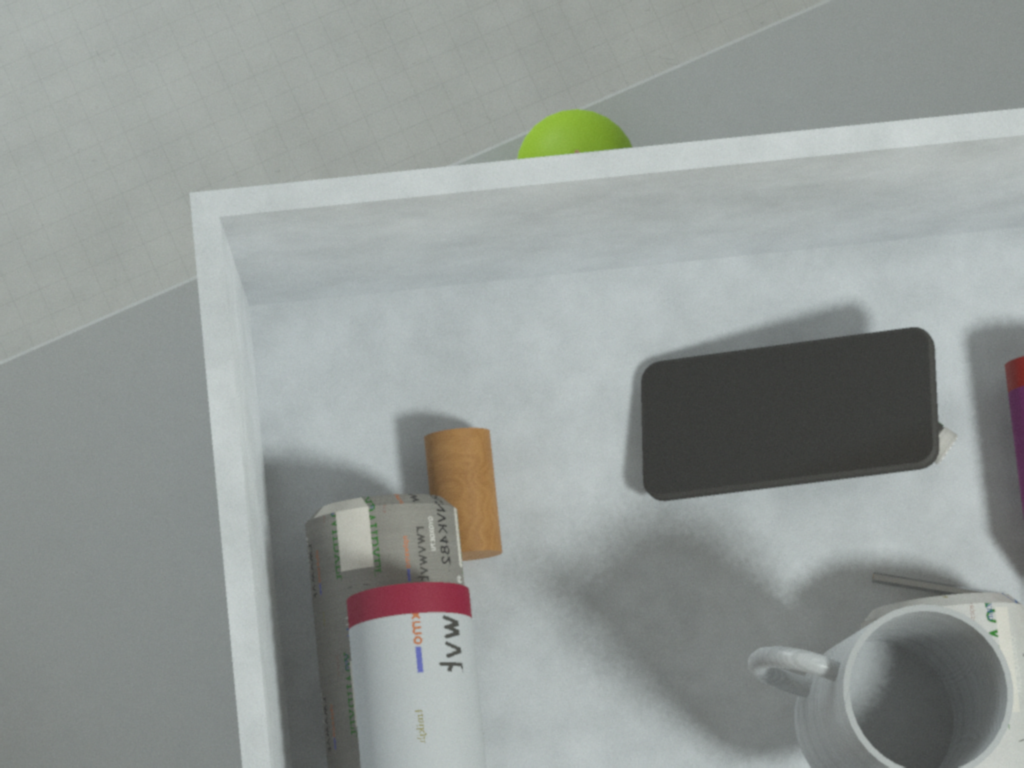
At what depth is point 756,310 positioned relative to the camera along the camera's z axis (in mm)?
2299

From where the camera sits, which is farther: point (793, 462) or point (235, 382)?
point (793, 462)

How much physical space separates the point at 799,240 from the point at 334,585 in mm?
305

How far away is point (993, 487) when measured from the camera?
7.485 feet

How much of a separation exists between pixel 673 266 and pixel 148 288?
0.835 m

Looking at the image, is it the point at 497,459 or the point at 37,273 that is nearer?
the point at 497,459

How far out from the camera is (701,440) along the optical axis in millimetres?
2262

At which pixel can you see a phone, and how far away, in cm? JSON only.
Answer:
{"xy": [790, 414], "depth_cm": 225.0}

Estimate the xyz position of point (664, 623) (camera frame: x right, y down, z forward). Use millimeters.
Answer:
(78, 123, 2270)

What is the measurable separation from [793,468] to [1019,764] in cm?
18.9

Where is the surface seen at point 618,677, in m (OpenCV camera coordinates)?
(0.054, 0.150, 2.265)

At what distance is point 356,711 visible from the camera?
2.134m

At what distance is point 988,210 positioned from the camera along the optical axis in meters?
2.254

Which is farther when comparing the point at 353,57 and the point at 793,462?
the point at 353,57

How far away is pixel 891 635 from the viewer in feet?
7.075

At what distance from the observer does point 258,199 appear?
2088 mm

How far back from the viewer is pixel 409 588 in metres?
2.122

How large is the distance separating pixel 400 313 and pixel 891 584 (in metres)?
0.289
